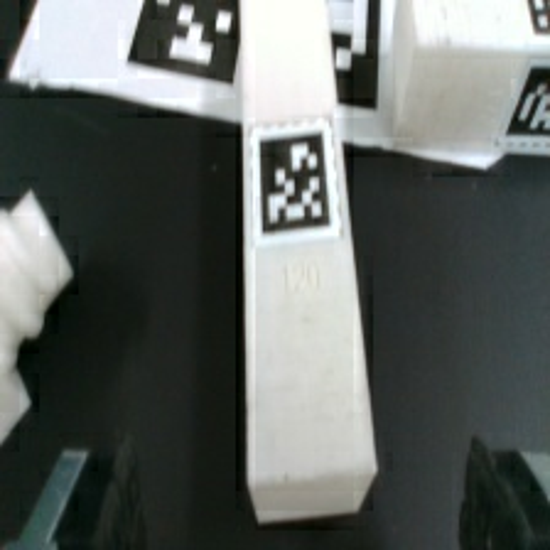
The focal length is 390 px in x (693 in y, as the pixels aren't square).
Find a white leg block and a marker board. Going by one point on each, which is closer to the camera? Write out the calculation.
White leg block: pixel (305, 295), depth ≈ 10.3 cm
Marker board: pixel (197, 38), depth ≈ 17.3 cm
Comparison: 10.3 < 17.3
Closer: white leg block
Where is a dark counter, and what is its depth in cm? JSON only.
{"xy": [148, 369], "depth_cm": 13.0}
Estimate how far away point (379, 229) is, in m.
0.143
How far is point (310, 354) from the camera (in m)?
0.098
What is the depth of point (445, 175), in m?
0.149
